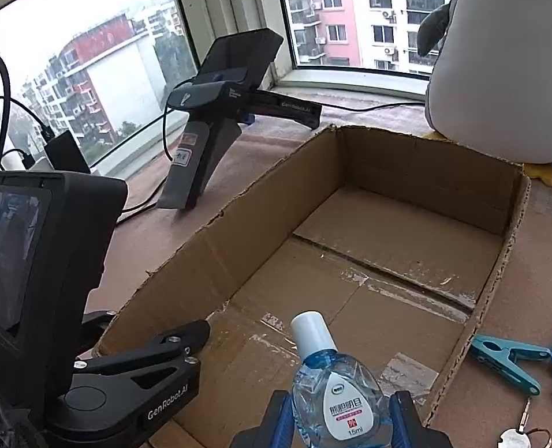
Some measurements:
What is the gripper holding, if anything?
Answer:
The gripper is holding a small see-through blue bottle with a white cap.
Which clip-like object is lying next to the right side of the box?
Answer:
A teal clip is lying next to the right side of the box.
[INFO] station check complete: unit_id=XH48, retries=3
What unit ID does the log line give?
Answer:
The log line gives the unit ID XH48.
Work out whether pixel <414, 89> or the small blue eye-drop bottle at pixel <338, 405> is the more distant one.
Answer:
Pixel <414, 89> is further.
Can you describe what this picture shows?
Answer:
A robot gripper holds a small bottle over an open cardboard box on a surface by a window, with black robot arms around it and apartment buildings outside.
